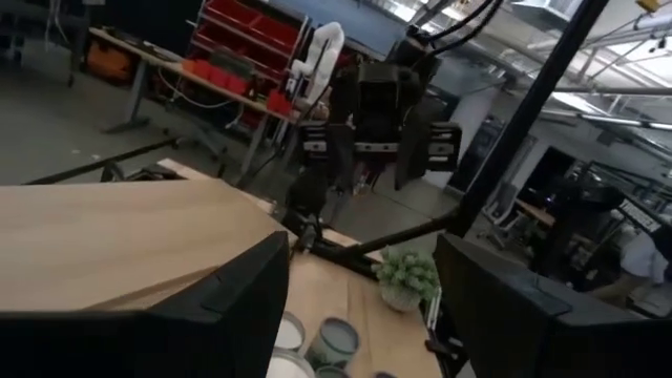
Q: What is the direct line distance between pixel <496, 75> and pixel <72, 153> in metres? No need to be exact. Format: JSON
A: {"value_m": 4.9}
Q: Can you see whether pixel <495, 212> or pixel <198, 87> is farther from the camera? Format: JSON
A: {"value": "pixel <495, 212>"}
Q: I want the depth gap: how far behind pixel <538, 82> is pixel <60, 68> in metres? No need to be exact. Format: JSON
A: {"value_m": 3.0}
